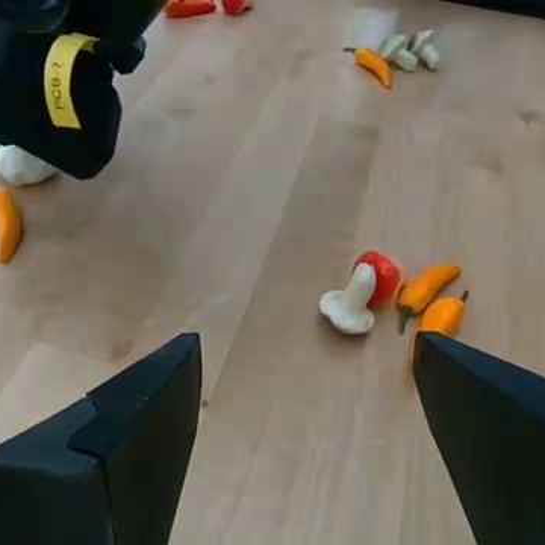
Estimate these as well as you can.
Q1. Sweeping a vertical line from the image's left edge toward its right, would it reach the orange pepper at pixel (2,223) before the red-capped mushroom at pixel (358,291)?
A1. Yes

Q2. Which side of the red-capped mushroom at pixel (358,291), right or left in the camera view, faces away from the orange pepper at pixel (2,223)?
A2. Right

